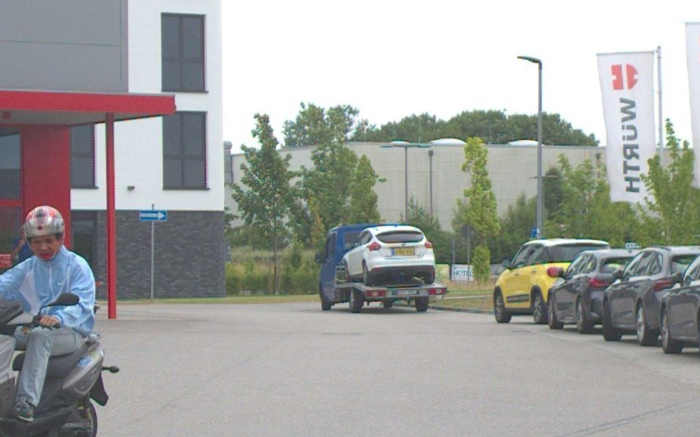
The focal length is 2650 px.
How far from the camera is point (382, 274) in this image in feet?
230

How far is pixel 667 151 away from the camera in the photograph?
67.9 meters

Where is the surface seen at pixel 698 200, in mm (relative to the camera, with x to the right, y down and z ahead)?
(8235, -412, 62834)

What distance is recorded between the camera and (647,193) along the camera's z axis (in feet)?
223

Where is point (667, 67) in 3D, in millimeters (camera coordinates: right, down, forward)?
(8067, -3817, 67818)

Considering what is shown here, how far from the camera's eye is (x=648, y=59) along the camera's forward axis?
67.9 m

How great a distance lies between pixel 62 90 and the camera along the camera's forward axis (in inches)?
2000

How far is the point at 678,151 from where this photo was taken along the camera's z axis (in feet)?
222

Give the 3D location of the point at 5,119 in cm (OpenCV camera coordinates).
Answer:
(-684, -196, 5268)

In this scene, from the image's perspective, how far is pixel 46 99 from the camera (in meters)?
50.6

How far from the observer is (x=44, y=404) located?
17286 mm

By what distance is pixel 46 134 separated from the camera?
55.6 m
